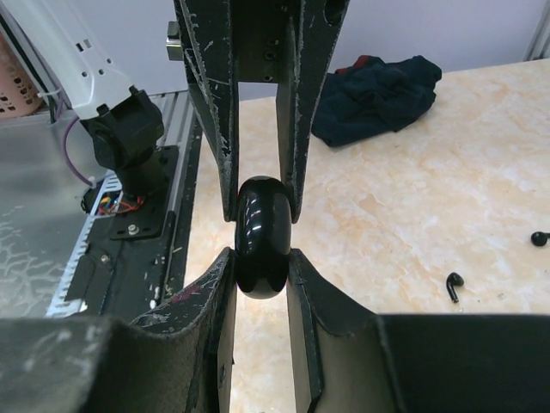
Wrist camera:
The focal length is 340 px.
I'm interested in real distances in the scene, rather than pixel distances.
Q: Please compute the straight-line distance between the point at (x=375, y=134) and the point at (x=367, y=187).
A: The real-world distance between the point at (x=375, y=134) and the point at (x=367, y=187) is approximately 4.7in.
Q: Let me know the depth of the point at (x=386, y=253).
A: The camera is separated from the point at (x=386, y=253) by 15.4in.
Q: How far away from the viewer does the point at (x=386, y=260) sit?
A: The point at (x=386, y=260) sits 15.2in from the camera.
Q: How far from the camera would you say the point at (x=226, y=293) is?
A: The distance between the lens and the point at (x=226, y=293) is 4.0in.
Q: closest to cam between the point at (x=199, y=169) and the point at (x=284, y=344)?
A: Looking at the point at (x=199, y=169) and the point at (x=284, y=344), the camera sits closer to the point at (x=284, y=344).
